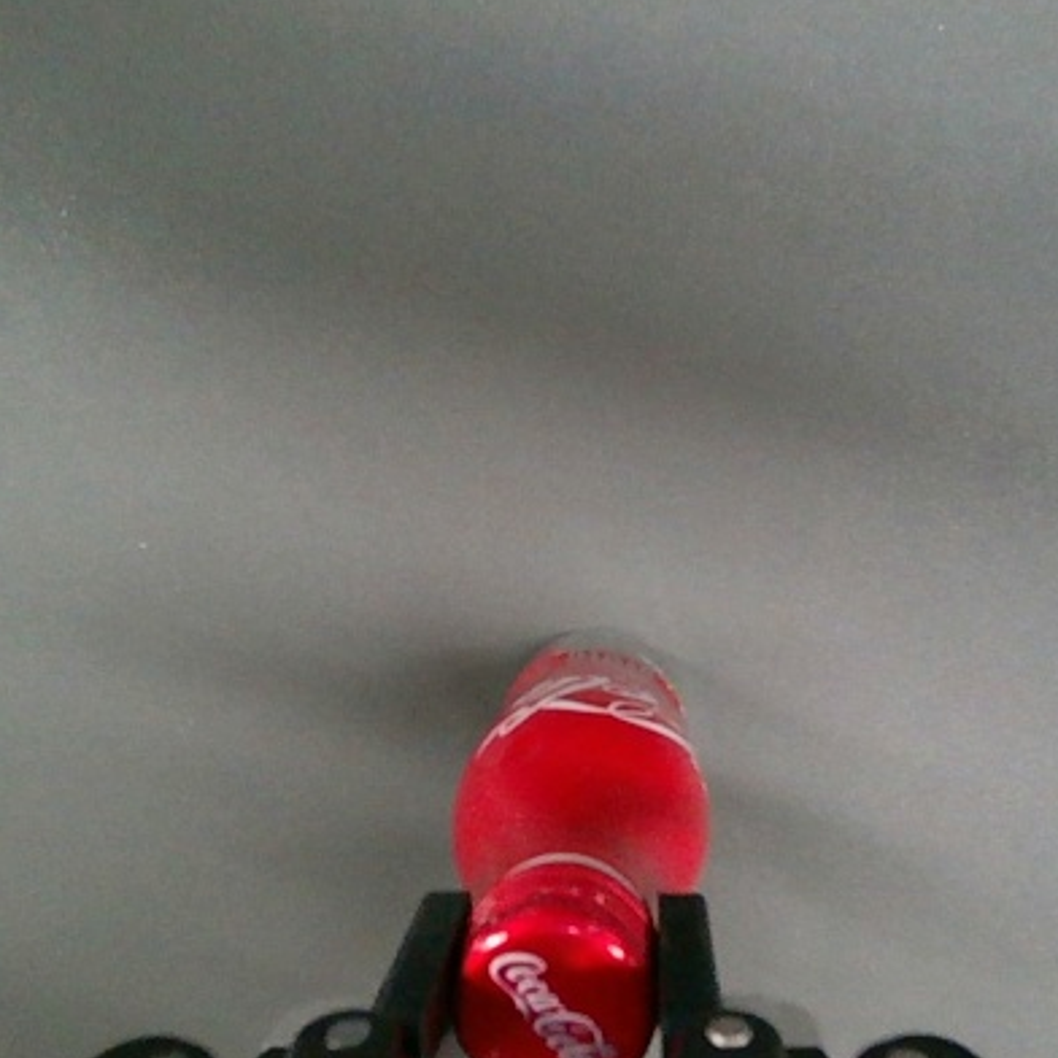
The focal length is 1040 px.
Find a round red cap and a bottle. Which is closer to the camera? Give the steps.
Round red cap: at (557, 997), depth ≈ 12.8 cm
Bottle: at (581, 816), depth ≈ 17.2 cm
Compare the depths: 12.8 < 17.2
Closer to the camera: round red cap
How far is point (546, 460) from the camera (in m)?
0.30
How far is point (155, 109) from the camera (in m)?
0.30
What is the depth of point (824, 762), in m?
0.31
